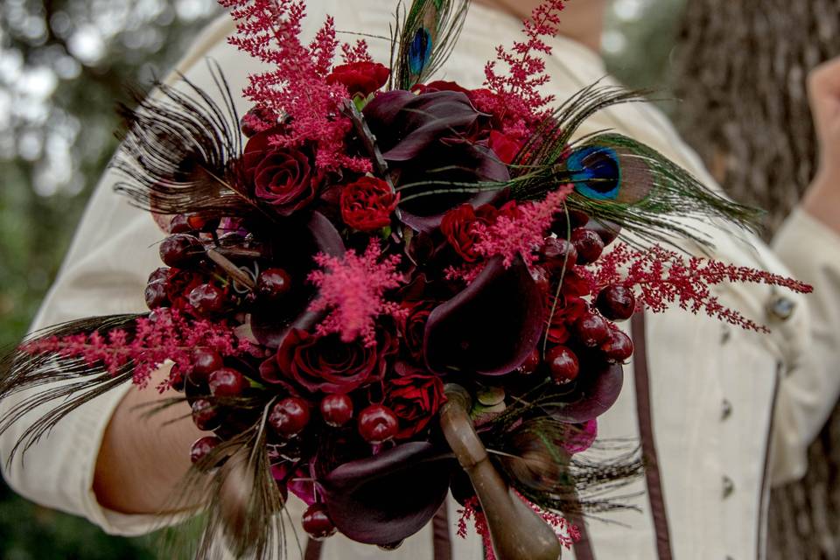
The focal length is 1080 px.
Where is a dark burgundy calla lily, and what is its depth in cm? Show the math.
Location: (434, 150)
Endpoints: (394, 92), (476, 206)
Apparent size = sqrt((476 - 394)^2 + (206 - 92)^2) = 140 px
Physical size ≈ 7.2 cm
Depth = focal length * physical size / apparent size = 1080 * 7.2 / 140 = 55.5 cm
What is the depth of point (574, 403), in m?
0.555
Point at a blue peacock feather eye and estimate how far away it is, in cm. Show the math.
Location: (595, 172)
Endpoints: (575, 150), (617, 197)
Apparent size = sqrt((617 - 575)^2 + (197 - 150)^2) = 63 px
Physical size ≈ 3.3 cm
Depth = focal length * physical size / apparent size = 1080 * 3.3 / 63 = 56.6 cm
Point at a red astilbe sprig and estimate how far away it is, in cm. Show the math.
Location: (145, 346)
Endpoints: (23, 351), (247, 342)
Apparent size = sqrt((247 - 23)^2 + (351 - 342)^2) = 224 px
Physical size ≈ 10.7 cm
Depth = focal length * physical size / apparent size = 1080 * 10.7 / 224 = 51.6 cm
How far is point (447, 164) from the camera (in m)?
0.553
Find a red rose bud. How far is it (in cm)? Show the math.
Location: (415, 402)
Endpoints: (400, 438), (425, 375)
Apparent size = sqrt((425 - 400)^2 + (438 - 375)^2) = 68 px
Physical size ≈ 3.3 cm
Depth = focal length * physical size / apparent size = 1080 * 3.3 / 68 = 52.4 cm
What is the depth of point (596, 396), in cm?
55.9
